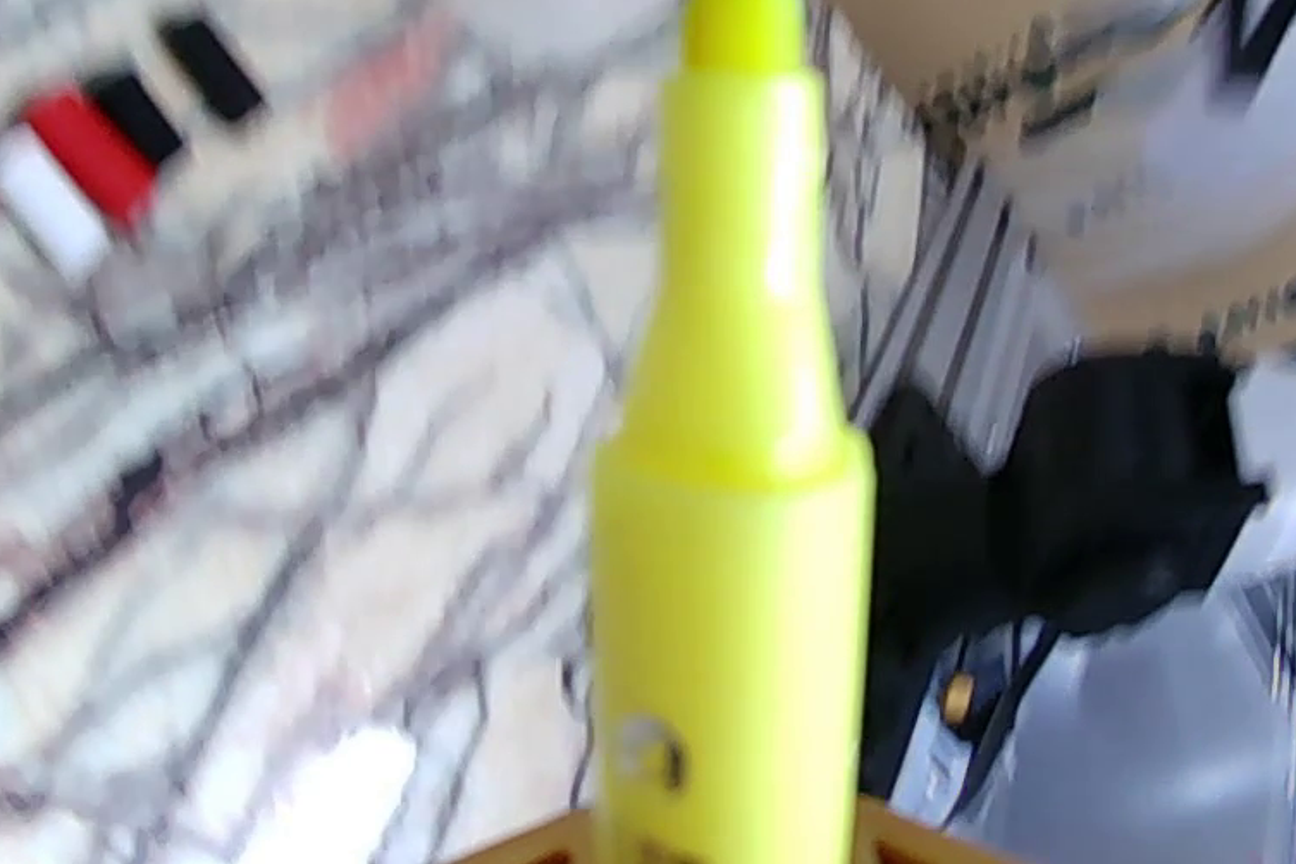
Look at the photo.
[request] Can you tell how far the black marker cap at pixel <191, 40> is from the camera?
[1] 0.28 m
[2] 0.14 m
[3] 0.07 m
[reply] [1]
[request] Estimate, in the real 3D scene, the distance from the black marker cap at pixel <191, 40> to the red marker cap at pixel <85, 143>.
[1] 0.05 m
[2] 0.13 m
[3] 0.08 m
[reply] [1]
